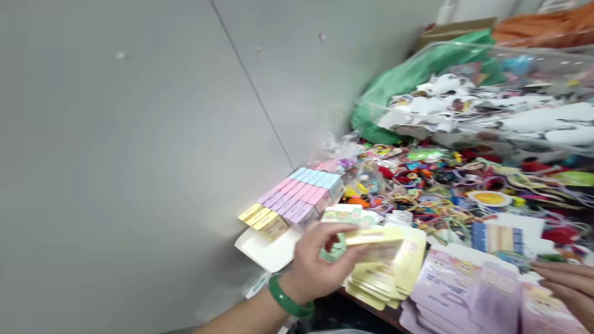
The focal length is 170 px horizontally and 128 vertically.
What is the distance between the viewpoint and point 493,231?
299 millimetres

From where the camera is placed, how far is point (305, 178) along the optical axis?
1.570 feet

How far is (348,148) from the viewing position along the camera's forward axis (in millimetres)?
586

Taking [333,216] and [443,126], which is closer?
[333,216]

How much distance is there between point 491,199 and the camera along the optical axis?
35.6 cm

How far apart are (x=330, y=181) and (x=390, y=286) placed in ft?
0.94

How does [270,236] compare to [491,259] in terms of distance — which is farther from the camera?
[270,236]

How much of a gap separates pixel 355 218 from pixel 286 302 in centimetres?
24.8

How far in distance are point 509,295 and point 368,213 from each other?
0.759 ft

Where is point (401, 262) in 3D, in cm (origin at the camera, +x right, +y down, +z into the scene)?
(17.8, 21.7, 27.3)

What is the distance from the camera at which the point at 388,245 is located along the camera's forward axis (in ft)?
0.63

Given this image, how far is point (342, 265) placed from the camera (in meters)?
0.18

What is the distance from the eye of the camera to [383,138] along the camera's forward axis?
0.61 metres

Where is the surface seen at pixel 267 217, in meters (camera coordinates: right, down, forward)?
(-0.067, 0.159, 0.386)

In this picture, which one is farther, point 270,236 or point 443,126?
point 443,126

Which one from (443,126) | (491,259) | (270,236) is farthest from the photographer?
(443,126)

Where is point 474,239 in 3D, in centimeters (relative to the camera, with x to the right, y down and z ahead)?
(32.6, 17.8, 30.2)

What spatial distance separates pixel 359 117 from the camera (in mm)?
657

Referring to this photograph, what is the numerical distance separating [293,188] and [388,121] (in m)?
0.39

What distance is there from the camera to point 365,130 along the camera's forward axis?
0.65 metres

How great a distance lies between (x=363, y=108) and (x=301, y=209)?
1.702 ft

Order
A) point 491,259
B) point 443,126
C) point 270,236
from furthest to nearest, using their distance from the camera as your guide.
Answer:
point 443,126 > point 270,236 > point 491,259

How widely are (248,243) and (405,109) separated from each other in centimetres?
65.2
